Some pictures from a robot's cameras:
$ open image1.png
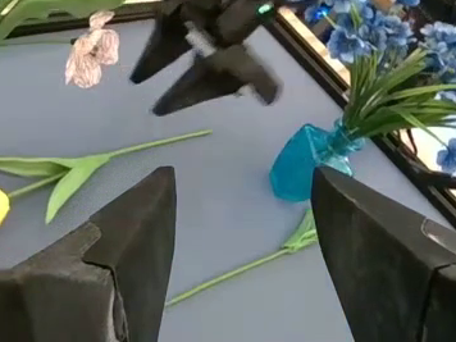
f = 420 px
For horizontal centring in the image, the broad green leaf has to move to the right.
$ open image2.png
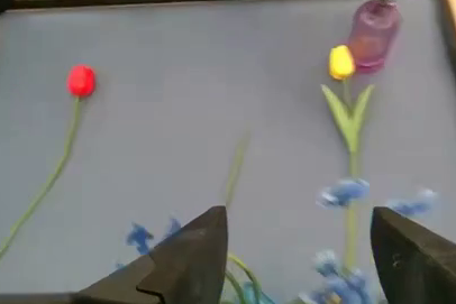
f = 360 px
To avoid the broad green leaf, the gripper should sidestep left.
